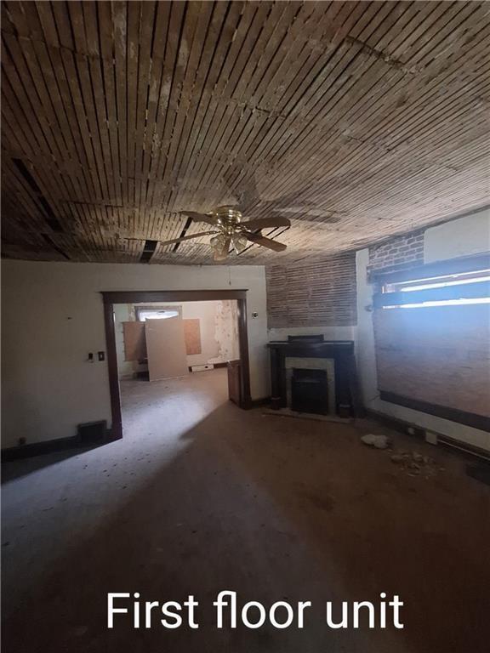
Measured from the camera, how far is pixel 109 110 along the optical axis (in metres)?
1.08

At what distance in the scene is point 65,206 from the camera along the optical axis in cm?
191

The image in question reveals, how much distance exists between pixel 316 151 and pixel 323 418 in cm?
347

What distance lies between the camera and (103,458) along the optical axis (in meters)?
3.16

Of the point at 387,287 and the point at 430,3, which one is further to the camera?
the point at 387,287

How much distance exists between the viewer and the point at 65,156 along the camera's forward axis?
1355 millimetres

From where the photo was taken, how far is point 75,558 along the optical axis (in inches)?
70.2

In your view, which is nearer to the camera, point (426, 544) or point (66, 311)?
point (426, 544)

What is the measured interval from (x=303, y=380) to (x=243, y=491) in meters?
2.14

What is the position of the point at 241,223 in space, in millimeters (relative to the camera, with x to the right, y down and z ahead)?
(-29, -779, 2002)

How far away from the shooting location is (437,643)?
1241 millimetres

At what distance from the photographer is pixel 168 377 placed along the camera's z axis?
749 centimetres

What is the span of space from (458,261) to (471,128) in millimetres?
1699

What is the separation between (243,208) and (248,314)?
8.51ft

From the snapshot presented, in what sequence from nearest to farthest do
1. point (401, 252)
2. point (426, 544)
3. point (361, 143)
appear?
point (361, 143)
point (426, 544)
point (401, 252)

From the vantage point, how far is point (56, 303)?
11.2ft

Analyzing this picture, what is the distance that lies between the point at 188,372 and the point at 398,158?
7221 millimetres

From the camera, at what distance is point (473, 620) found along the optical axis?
1318 millimetres

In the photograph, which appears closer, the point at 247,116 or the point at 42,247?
the point at 247,116

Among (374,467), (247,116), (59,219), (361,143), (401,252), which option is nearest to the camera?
(247,116)

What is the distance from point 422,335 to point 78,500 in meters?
3.87

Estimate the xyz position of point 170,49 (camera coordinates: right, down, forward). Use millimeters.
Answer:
(-240, -894, 857)

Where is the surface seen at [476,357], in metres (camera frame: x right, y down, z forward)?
(2.23, 0.30, 2.56)
